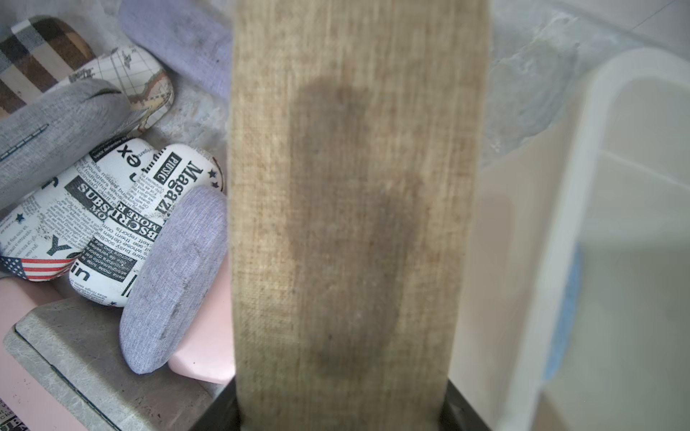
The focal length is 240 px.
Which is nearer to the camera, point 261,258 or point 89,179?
point 261,258

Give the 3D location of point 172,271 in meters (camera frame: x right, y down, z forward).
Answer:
(-0.129, 0.032, 0.193)

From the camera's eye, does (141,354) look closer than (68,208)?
Yes

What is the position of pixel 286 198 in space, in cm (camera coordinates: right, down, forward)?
(-1.2, -0.7, 6.1)

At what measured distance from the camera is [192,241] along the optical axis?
194 mm

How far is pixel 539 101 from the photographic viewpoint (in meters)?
0.315

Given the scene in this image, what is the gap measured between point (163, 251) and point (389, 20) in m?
0.216

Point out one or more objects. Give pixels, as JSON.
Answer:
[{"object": "tan woven glasses case", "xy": [355, 223]}]

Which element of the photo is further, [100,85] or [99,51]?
[99,51]

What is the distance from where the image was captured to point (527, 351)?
0.348 feet

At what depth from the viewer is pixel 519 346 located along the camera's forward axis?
0.108 metres

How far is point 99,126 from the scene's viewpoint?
194mm

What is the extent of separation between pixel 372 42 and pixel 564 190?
0.120 meters

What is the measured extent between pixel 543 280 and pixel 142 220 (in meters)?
0.291

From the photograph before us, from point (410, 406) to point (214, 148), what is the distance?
28.9 centimetres

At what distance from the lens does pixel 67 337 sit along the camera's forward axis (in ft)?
0.623

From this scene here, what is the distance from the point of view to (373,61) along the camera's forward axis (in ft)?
0.181

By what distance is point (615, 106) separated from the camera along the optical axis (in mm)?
119
